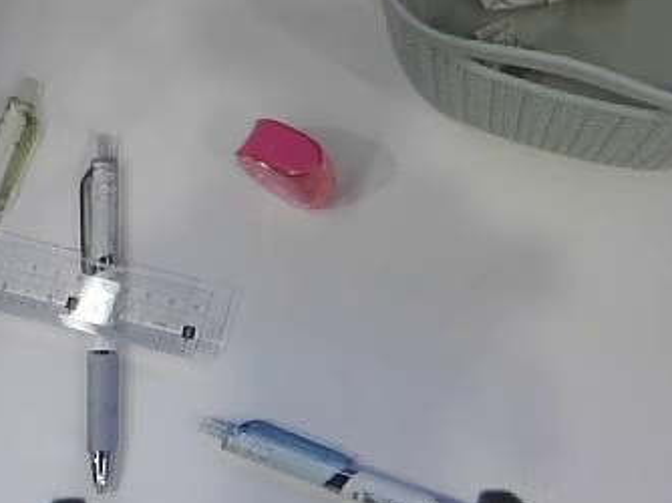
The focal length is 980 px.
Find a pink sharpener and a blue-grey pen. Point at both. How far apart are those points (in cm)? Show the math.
Pink sharpener: at (288, 161), depth ≈ 37.5 cm
Blue-grey pen: at (262, 443), depth ≈ 37.8 cm
Gap across the image ≈ 10.8 cm
Depth gap = 37.8 - 37.5 = 0.3 cm
Total distance = √(gap across the image² + depth gap²) = √(10.8² + 0.3²) = 10.8 cm
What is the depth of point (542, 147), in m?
0.392
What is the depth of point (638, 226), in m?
0.388
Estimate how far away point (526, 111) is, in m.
0.350
